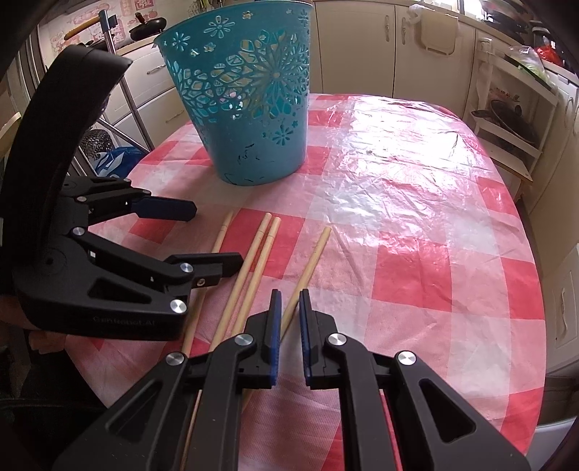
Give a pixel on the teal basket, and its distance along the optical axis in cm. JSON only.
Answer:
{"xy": [249, 108], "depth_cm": 13.9}

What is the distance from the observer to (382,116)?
0.274 meters

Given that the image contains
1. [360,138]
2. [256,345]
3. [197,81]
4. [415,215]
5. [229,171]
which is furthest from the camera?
[360,138]

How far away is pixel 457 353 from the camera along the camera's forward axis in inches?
3.67

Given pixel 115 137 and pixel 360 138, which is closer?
pixel 360 138

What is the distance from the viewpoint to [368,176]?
194mm

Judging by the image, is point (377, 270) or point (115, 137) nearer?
point (377, 270)

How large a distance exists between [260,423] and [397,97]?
1.212 m

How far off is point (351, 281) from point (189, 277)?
0.310 feet

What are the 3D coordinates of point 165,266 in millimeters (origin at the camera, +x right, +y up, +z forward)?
(-59, -11, 93)

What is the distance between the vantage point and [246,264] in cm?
15.2

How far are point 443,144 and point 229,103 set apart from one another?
260 mm

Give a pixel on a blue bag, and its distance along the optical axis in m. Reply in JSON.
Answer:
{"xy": [112, 159], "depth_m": 0.557}

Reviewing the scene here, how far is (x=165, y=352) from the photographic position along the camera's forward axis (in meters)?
0.115

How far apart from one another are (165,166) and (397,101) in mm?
392

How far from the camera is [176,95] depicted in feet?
3.178

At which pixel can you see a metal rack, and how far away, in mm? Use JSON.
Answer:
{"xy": [135, 113], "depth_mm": 422}

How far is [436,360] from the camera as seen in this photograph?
3.73 inches

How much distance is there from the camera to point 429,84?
0.675m

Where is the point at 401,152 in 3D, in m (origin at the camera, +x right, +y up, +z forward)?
(0.124, 0.102, 0.214)
